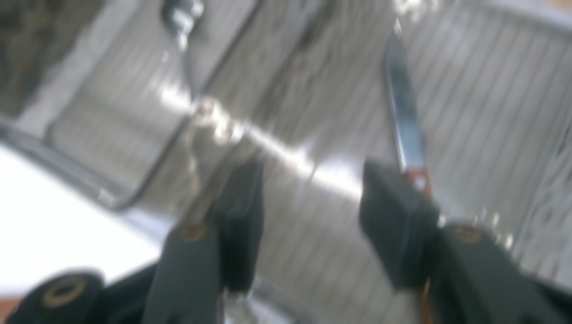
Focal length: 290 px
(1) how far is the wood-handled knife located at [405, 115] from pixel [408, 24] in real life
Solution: 75 mm
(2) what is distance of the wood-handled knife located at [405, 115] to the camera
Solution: 197 mm
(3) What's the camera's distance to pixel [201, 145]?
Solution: 153 mm
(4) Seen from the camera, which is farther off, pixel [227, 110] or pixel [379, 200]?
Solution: pixel [227, 110]
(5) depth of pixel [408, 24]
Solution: 218 mm
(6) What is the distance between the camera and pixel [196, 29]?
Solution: 239 mm
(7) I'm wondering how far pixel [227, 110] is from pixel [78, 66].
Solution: 166 mm
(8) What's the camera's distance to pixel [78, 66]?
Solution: 241 mm
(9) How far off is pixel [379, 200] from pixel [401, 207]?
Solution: 13 mm
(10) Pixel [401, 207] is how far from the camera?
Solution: 73 mm
